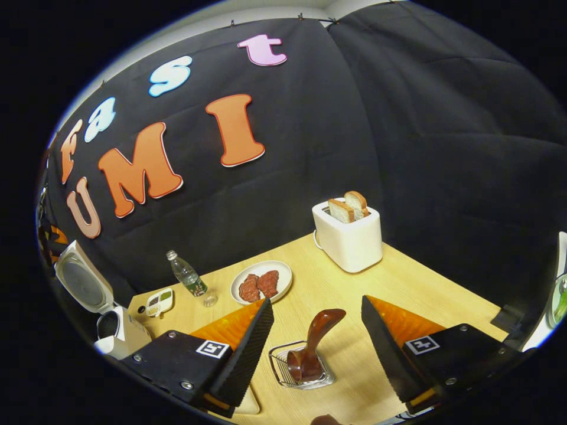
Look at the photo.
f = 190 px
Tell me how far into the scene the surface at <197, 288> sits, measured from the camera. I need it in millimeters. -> 458 millimeters
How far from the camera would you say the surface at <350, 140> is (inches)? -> 26 inches
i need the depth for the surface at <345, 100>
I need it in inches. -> 23 inches
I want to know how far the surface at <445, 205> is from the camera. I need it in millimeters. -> 448 millimeters
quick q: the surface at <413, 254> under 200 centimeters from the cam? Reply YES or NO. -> YES
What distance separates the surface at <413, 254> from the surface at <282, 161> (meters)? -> 0.70 meters
